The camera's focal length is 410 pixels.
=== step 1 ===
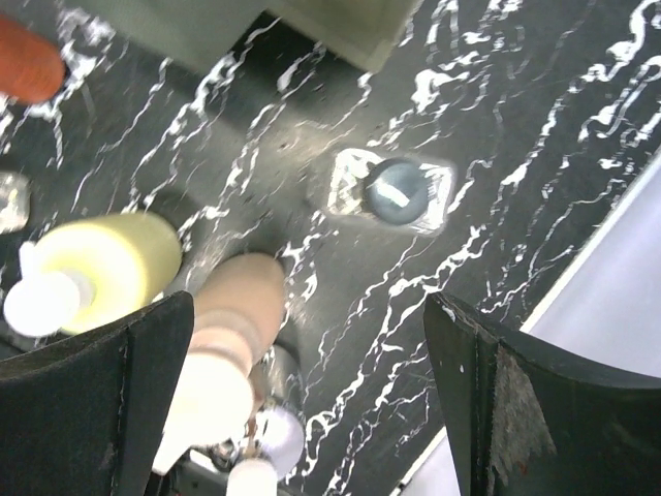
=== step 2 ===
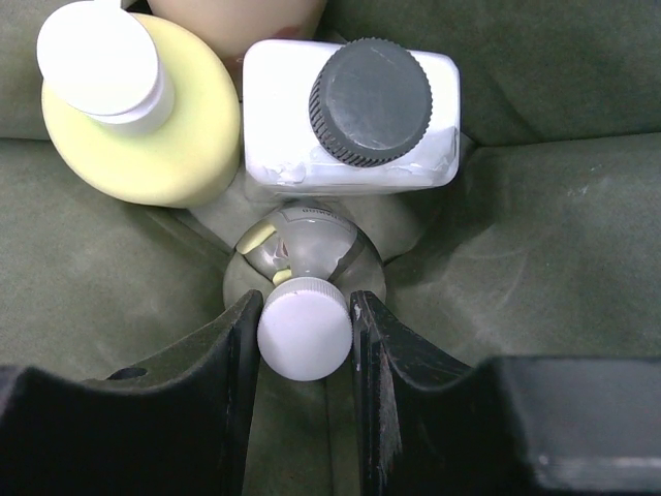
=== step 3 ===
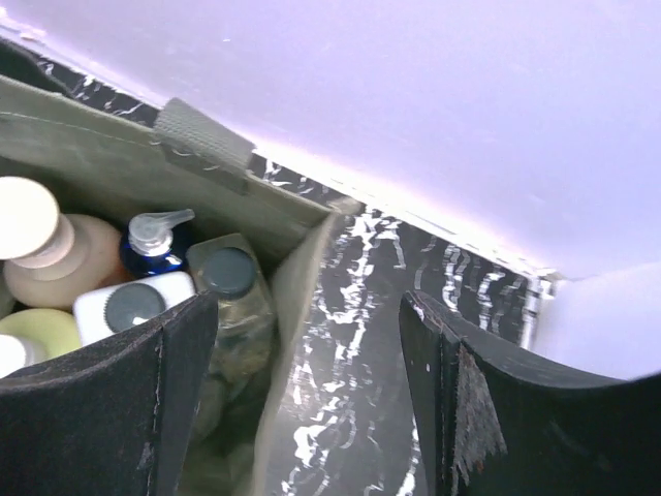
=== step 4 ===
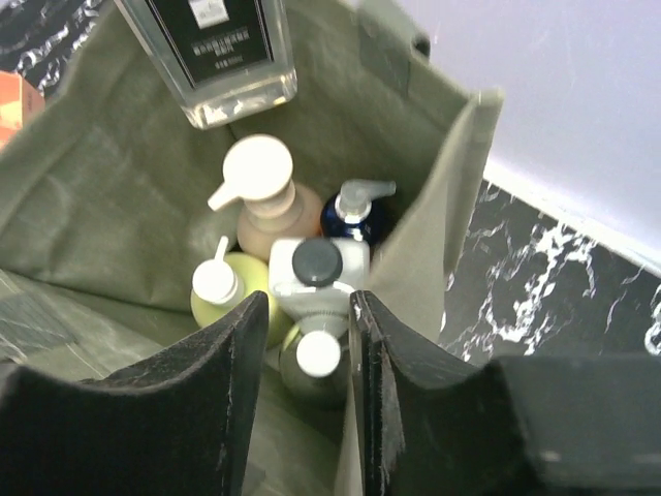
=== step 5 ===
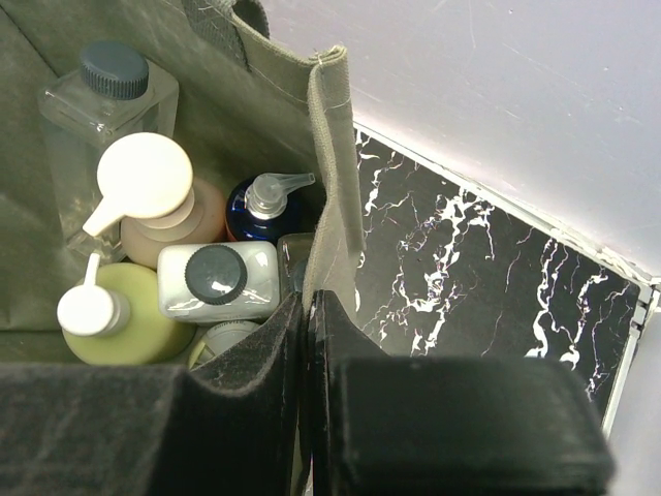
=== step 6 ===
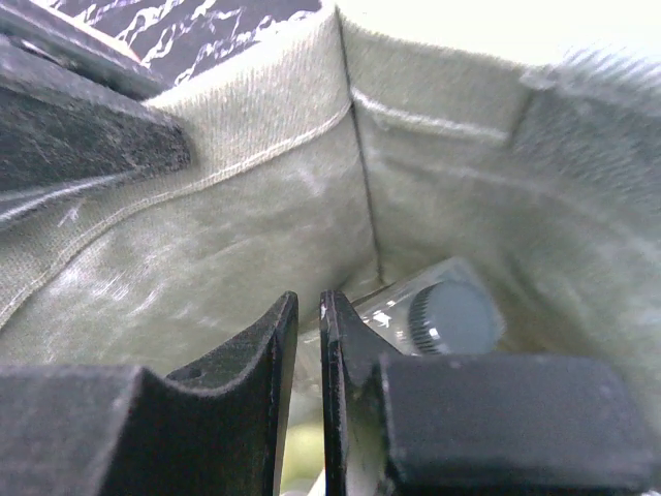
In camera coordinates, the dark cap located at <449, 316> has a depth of 16.9 cm.
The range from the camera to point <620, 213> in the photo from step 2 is 12.4 cm.
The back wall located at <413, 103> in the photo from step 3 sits 39.3 cm from the camera.
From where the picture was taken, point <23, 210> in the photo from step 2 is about 17.4 cm away.
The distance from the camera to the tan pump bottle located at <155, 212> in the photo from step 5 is 21.3 cm.
